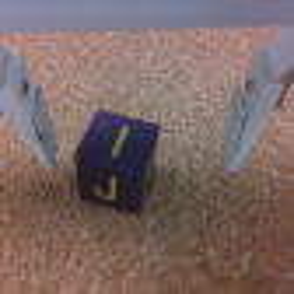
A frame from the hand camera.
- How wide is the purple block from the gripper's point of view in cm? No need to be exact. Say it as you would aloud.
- Three centimetres
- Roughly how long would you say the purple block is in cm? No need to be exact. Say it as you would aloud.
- Four centimetres
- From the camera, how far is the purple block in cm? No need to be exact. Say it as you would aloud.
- Sixteen centimetres
